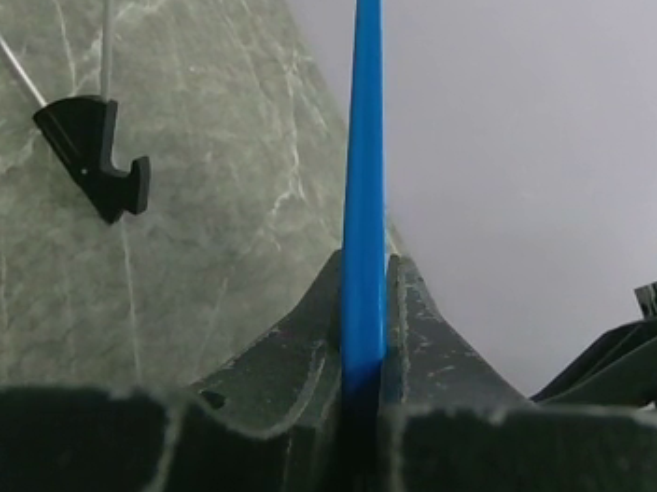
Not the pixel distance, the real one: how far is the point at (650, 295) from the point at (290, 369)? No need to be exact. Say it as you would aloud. twenty-seven centimetres
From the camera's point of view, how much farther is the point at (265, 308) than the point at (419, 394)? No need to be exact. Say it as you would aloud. forty-three centimetres
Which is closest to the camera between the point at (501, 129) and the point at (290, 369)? the point at (290, 369)
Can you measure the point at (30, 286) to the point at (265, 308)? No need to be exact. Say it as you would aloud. eighteen centimetres
